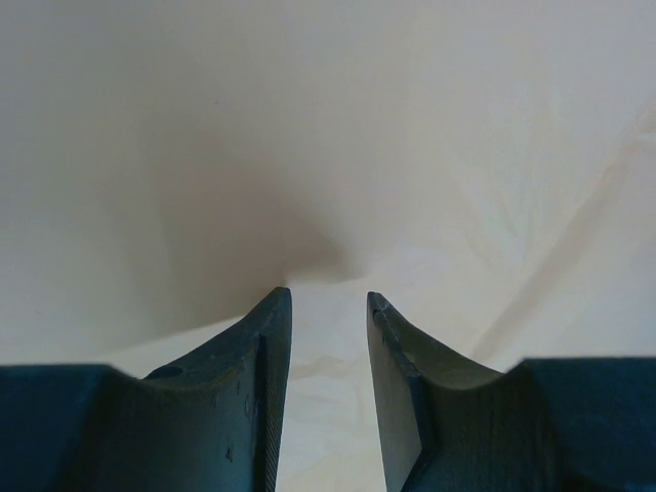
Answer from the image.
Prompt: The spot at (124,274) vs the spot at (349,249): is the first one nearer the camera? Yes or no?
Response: yes

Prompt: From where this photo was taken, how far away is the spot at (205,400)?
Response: 5.4 cm

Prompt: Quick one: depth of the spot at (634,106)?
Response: 19.0 cm

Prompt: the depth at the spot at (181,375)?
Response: 7.0 cm

